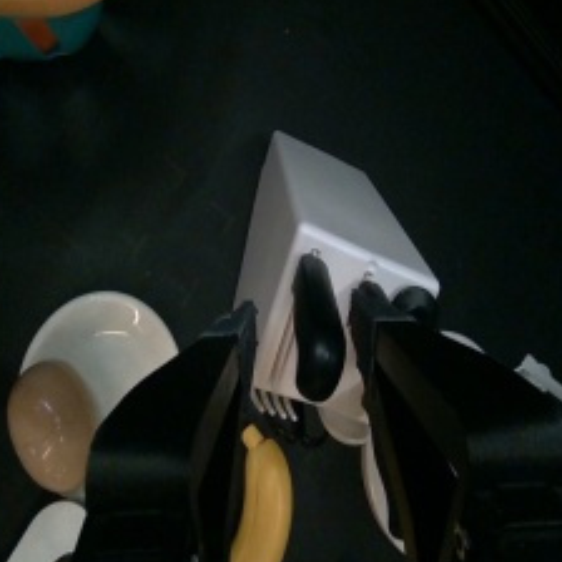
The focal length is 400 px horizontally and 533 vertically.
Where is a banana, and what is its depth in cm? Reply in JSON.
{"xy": [262, 513], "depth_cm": 25.1}
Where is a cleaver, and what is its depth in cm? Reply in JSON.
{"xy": [319, 339], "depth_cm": 13.0}
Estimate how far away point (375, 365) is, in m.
0.13
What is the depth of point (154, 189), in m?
0.28
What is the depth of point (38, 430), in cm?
21.2
